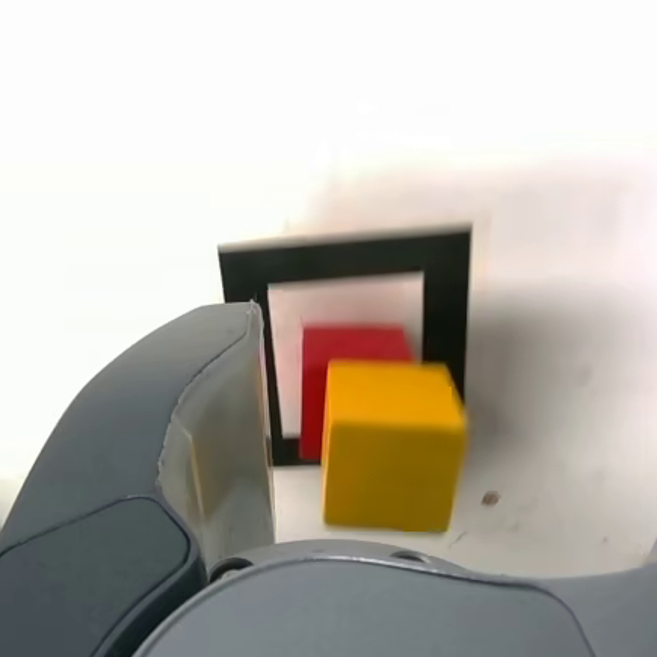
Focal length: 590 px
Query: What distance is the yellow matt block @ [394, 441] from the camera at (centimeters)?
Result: Maybe 17.5 cm.
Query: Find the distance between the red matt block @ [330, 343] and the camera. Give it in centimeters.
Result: The red matt block @ [330, 343] sits about 22.9 cm away.
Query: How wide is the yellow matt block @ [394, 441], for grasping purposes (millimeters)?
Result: 41 mm, roughly.
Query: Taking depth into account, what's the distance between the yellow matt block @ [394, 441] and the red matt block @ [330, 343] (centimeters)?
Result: Around 6.3 cm.
